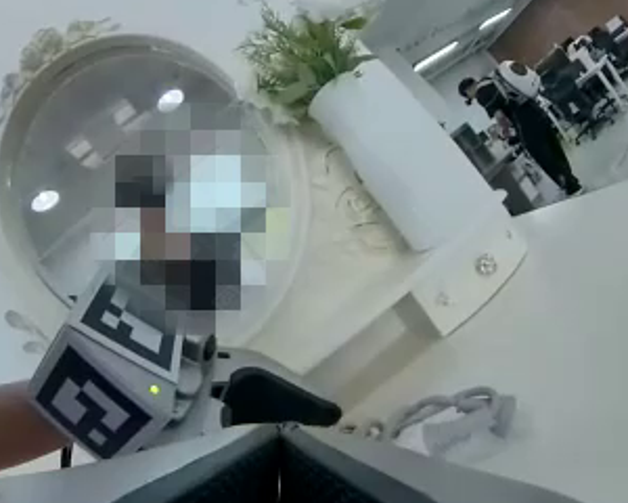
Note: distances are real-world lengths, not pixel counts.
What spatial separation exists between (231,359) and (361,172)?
0.933 ft

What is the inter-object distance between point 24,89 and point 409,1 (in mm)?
3569

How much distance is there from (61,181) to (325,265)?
0.502m

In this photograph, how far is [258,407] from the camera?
0.732ft

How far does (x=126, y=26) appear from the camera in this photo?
0.447 metres

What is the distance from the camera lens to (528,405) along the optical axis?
0.189 metres

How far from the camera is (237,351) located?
24.0cm

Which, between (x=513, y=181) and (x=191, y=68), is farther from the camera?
(x=513, y=181)

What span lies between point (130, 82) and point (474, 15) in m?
4.927

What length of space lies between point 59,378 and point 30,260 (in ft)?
1.465

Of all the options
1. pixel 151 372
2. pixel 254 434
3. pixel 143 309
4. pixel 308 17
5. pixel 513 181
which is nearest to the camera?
pixel 254 434

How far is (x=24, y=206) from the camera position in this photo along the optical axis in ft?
1.391

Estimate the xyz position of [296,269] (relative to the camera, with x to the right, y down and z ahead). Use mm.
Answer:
(-25, 25, 441)

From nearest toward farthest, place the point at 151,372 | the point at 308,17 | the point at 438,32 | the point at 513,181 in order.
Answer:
1. the point at 151,372
2. the point at 308,17
3. the point at 513,181
4. the point at 438,32

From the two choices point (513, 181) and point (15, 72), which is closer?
point (15, 72)

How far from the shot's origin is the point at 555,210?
410 millimetres

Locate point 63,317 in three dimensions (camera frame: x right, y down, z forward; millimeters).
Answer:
(-370, 97, 381)

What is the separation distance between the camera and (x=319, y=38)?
328 mm

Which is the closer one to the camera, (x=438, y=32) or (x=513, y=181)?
(x=513, y=181)

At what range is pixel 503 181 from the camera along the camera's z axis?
125.00 inches

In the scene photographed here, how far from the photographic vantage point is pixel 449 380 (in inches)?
11.18

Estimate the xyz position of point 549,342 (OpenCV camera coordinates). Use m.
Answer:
(0.196, 0.072, 0.227)

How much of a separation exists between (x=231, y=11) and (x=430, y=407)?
2.191 ft
